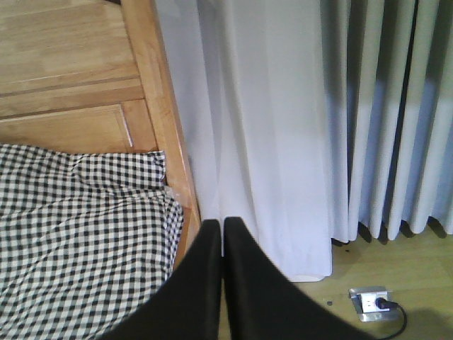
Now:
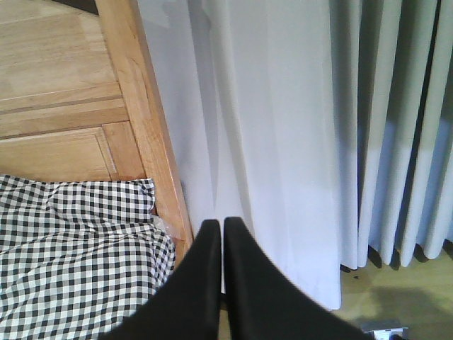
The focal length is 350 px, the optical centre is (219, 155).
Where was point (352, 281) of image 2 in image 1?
[344, 254]
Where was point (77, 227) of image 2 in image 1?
[98, 191]
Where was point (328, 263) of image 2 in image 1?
[319, 233]
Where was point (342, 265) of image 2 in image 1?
[334, 239]
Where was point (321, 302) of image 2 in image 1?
[314, 269]
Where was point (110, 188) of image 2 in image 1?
[126, 159]
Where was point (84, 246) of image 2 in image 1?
[106, 205]
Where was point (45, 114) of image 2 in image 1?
[72, 92]
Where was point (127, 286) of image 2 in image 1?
[144, 235]
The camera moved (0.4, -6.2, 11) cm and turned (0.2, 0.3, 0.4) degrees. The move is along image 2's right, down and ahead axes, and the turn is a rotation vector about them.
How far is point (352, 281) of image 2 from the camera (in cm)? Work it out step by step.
Match in image 1: (344, 254)
Lens distortion: small
With the camera's turn undone = (344, 254) rotated by (-0.2, -0.3, -0.4) degrees = (343, 254)
Shift in y = 254 − 281 = -27 px
Pixels from centre = 254 − 155 = 99 px
Depth = (focal length × move down − pixels from centre × move ahead) / shift = (350 × (-6.2) − 99 × 11) / (-27) = (-2170 − 1089) / (-27) = -3259 / (-27) = 120.7 cm
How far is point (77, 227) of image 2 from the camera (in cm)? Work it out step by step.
Match in image 1: (98, 191)
Lens distortion: small
With the camera's turn undone = (98, 191) rotated by (-0.2, -0.3, -0.4) degrees = (96, 193)
Shift in y = 193 − 227 = -34 px
Pixels from centre = 193 − 155 = 38 px
Depth = (focal length × move down − pixels from centre × move ahead) / shift = (350 × (-6.2) − 38 × 11) / (-34) = (-2170 − 418) / (-34) = -2588 / (-34) = 76.1 cm
